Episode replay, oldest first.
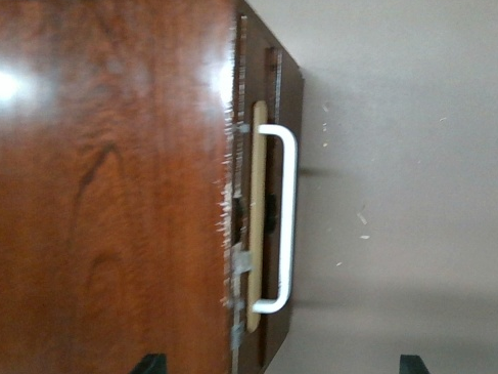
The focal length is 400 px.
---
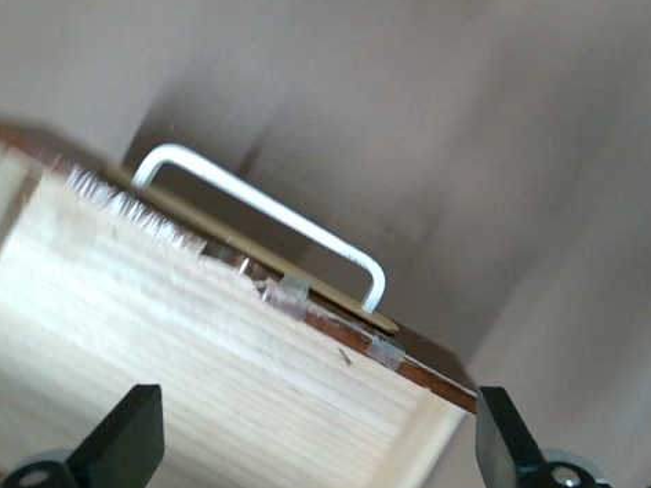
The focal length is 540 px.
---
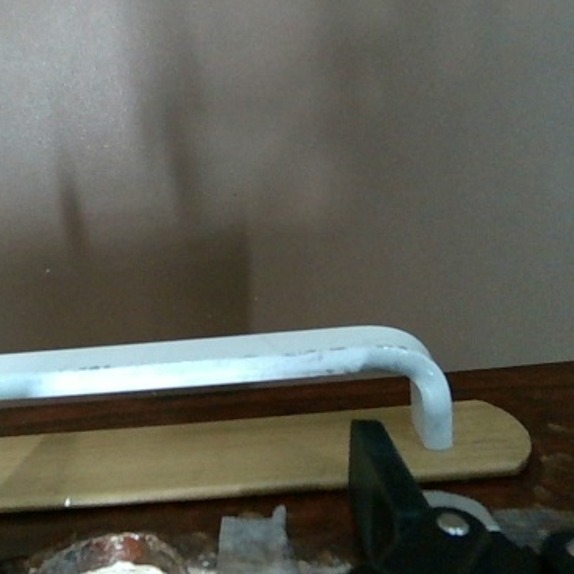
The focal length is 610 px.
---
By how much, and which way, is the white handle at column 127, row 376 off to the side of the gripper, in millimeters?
left 10 millimeters

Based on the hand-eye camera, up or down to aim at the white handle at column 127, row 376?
up

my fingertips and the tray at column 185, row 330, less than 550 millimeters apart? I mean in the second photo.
yes

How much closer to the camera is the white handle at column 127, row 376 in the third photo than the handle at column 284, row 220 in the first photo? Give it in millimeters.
191 millimeters

